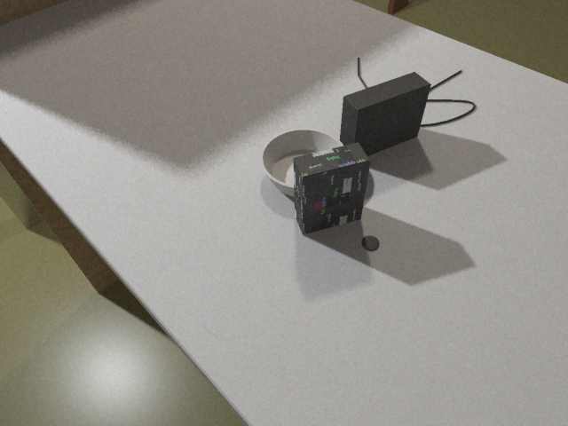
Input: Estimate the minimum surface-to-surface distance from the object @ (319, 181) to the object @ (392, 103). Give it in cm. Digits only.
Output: 7
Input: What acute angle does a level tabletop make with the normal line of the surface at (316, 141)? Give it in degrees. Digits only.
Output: 22
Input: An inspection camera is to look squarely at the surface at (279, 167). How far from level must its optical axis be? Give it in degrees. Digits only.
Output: 89
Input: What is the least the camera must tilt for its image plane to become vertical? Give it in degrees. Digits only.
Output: 50
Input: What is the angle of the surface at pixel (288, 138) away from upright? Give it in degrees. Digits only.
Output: 21
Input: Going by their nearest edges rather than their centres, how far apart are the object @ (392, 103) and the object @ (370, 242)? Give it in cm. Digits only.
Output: 12
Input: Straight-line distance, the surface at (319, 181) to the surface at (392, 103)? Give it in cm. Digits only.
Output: 17
